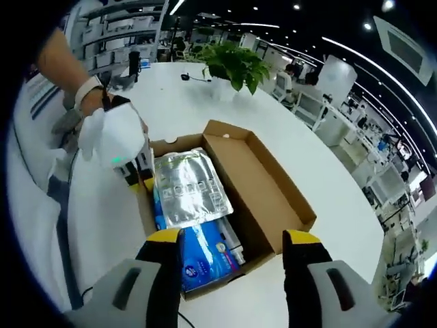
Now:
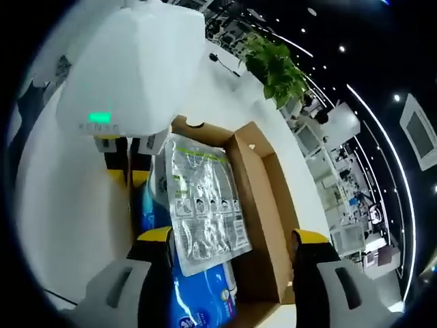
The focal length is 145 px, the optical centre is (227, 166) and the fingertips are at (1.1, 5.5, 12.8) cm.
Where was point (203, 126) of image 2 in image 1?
[178, 139]
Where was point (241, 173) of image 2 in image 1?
[214, 158]
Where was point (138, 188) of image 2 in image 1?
[150, 189]
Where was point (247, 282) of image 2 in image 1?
[248, 239]
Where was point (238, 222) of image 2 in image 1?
[215, 193]
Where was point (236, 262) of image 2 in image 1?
[236, 224]
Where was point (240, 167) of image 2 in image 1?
[214, 155]
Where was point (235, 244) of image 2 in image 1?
[212, 210]
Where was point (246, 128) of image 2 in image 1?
[209, 127]
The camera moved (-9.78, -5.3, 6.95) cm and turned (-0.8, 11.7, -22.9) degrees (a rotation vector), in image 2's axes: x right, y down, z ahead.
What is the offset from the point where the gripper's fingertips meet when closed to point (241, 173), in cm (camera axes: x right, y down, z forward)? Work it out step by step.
Same point in image 1: (214, 158)
Lens distortion: small
Corrected for the turn = (214, 158) rotated by (0.8, -11.7, 22.9) degrees = (189, 145)
Shift in x = 189 - 241 = -52 px
Pixels from centre = 189 - 227 = -38 px
Depth = (focal length * move right - pixels from centre * move ahead) / shift = (145 * (-9.78) - (-38) * 6.95) / (-52) = (-1418.1 - (-264.1)) / (-52) = -1154 / (-52) = 22.2 cm
Right of the camera = (x - centre x) * depth / focal length = (241 - 227) * 22.2 / 145 = 2.1 cm
Down from the camera = (y - centre y) * depth / focal length = (173 - 166) * 22.2 / 145 = 1.1 cm
Offset = (right, down, depth) - fingertips = (2.1, 1.1, 22.2) - (1.1, 5.5, 12.8) = (1.0, -4.4, 9.4) cm
Would the fingertips close on that exact spot? no
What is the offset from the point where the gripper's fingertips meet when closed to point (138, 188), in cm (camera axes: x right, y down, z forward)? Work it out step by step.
Same point in image 1: (150, 189)
Lens distortion: too large to triangulate
Estimated depth: about 14.4 cm
Right of the camera: about -10.5 cm
Down from the camera: about 2.6 cm
Offset = (right, down, depth) - fingertips = (-10.5, 2.6, 14.4) - (1.1, 5.5, 12.8) = (-11.6, -2.9, 1.6) cm
Would the fingertips close on that exact spot? no
